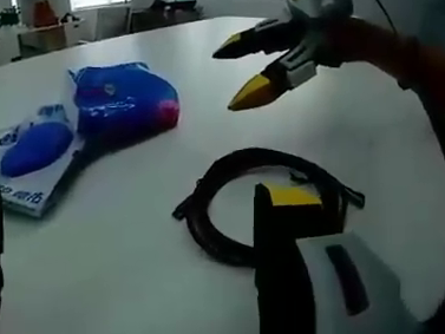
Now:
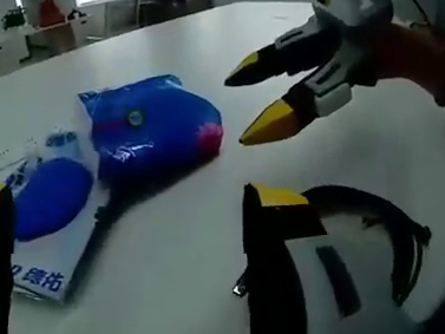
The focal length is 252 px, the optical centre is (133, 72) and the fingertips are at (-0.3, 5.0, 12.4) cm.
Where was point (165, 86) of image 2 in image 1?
[135, 69]
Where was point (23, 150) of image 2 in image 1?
[16, 121]
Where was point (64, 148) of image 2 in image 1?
[52, 115]
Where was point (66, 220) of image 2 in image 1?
[49, 161]
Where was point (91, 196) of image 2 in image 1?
[70, 146]
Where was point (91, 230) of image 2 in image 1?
[68, 163]
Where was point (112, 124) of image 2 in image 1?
[92, 91]
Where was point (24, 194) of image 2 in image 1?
[17, 146]
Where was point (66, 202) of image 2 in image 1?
[50, 151]
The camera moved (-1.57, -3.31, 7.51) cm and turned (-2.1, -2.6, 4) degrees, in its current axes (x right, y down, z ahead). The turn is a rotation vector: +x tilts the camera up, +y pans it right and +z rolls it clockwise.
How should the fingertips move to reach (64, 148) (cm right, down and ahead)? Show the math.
Same point in image 1: (52, 115)
Lens distortion: small
Corrected for the turn = (52, 115) rotated by (2.1, 2.6, -4) degrees = (68, 110)
Disparity in y = 110 − 148 = -38 px
Pixels from centre = 110 − 72 = 38 px
Depth = (focal length × move down − pixels from centre × move ahead) / disparity = (252 × (-3.31) − 38 × 7.51) / (-38) = (-834.12 − 285.38) / (-38) = -1119.5 / (-38) = 29.5 cm
Right of the camera ≈ -8.6 cm
Down from the camera ≈ 9.3 cm
From the fingertips = (right, down, depth) − fingertips = (-8.6, 9.3, 29.5) − (-0.3, 5.0, 12.4) = (-8.3, 4.3, 17.1) cm
Is that point where the fingertips would close? no
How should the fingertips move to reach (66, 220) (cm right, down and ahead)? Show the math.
Same point in image 1: (49, 161)
Lens distortion: too large to triangulate
Estimated depth ≈ 18.0 cm
Right of the camera ≈ -5.6 cm
Down from the camera ≈ 12.4 cm
From the fingertips = (right, down, depth) − fingertips = (-5.6, 12.4, 18.0) − (-0.3, 5.0, 12.4) = (-5.3, 7.4, 5.6) cm
Is that point where the fingertips would close? no
